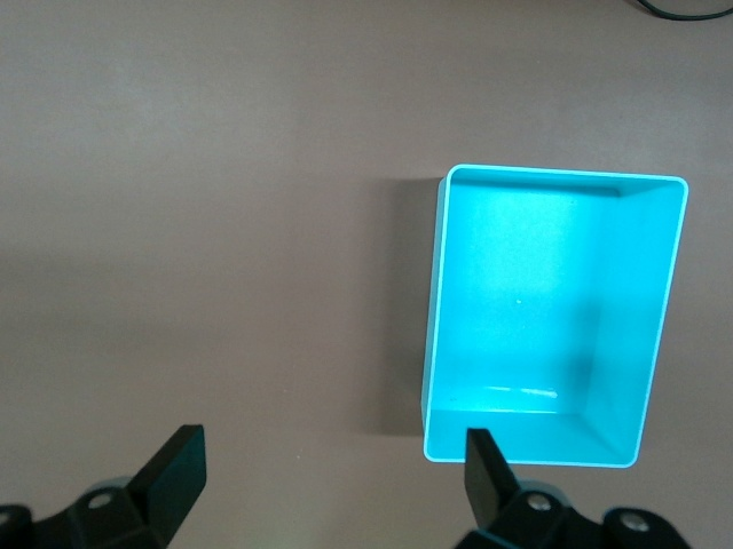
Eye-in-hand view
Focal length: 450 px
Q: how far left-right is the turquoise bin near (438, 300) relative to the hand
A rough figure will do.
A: 8 centimetres right
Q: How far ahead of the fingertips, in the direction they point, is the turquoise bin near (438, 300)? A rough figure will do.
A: 29 centimetres
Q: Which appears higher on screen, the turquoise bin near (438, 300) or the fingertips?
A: the turquoise bin near (438, 300)
